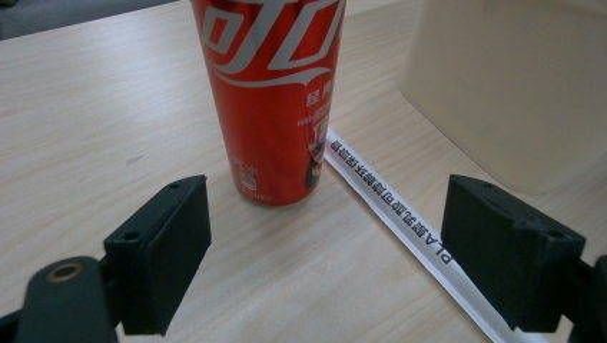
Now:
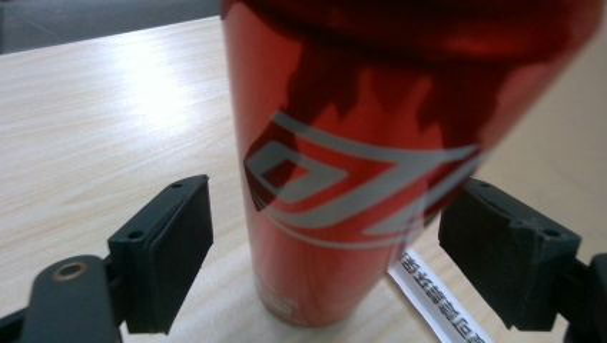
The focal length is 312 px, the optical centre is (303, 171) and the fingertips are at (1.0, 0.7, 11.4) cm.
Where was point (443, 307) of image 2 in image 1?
[374, 187]
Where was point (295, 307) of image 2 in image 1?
[258, 177]
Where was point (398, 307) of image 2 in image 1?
[344, 194]
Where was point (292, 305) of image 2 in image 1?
[255, 174]
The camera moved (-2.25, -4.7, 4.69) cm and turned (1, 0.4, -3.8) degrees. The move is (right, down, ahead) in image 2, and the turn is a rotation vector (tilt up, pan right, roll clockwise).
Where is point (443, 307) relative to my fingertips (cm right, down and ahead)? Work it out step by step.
Match in image 1: (374, 187)
Lens distortion: small
Without the rotation = (374, 187) rotated by (-1, -0.4, 3.8) degrees = (370, 197)
Parallax in y = 197 - 307 = -110 px
Pixels from centre = 197 - 171 = 26 px
Depth = (focal length × move down - pixels from centre × move ahead) / parallax = (312 × (-4.7) - 26 × 4.69) / (-110) = (-1466.4 - 121.94) / (-110) = -1588.34 / (-110) = 14.4 cm
Right of the camera = (x - centre x) × depth / focal length = (443 - 303) × 14.4 / 312 = 6.5 cm
Down from the camera = (y - centre y) × depth / focal length = (307 - 171) × 14.4 / 312 = 6.3 cm
Offset = (right, down, depth) - fingertips = (6.5, 6.3, 14.4) - (1.0, 0.7, 11.4) = (5.5, 5.6, 3.0) cm
Would closing now pinch that exact spot? no
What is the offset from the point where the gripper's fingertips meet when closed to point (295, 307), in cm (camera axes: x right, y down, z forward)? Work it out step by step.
Match in image 1: (258, 177)
Lens distortion: small
Without the rotation = (258, 177) rotated by (-1, -0.4, 3.8) degrees = (255, 179)
Parallax in y = 179 - 307 = -128 px
Pixels from centre = 179 - 171 = 8 px
Depth = (focal length × move down - pixels from centre × move ahead) / parallax = (312 × (-4.7) - 8 × 4.69) / (-128) = (-1466.4 - 37.52) / (-128) = -1503.92 / (-128) = 11.7 cm
Right of the camera = (x - centre x) × depth / focal length = (295 - 303) × 11.7 / 312 = -0.3 cm
Down from the camera = (y - centre y) × depth / focal length = (307 - 171) × 11.7 / 312 = 5.1 cm
Offset = (right, down, depth) - fingertips = (-0.3, 5.1, 11.7) - (1.0, 0.7, 11.4) = (-1.3, 4.4, 0.3) cm
Would closing now pinch that exact spot? no
